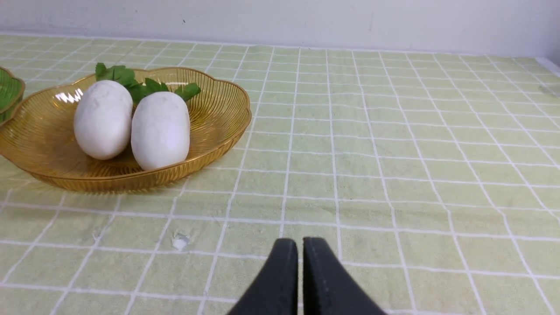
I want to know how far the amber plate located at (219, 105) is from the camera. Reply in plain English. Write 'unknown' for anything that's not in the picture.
It's about 19.3 inches away.
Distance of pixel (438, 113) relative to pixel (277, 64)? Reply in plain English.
Looks like 10.8 inches.
